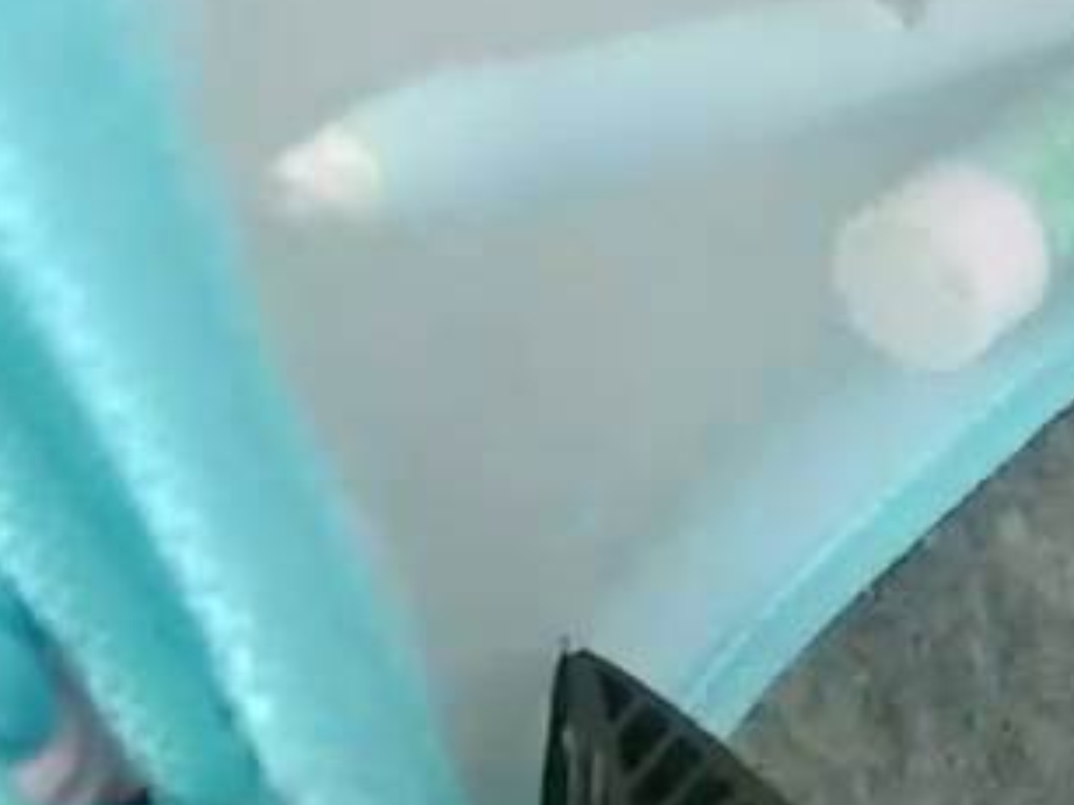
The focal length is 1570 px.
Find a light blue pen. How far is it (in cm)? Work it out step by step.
Position in the image: (505, 131)
Edges: (702, 21), (736, 149)
Span in the image = sqrt((736 - 702)**2 + (149 - 21)**2) = 132 px
Physical span ~ 1.5 cm
Distance from the camera = focal length * physical span / span in the image = 1570 * 1.5 / 132 = 17.8 cm
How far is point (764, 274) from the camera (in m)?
0.178
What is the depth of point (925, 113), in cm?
18.1
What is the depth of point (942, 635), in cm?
21.6
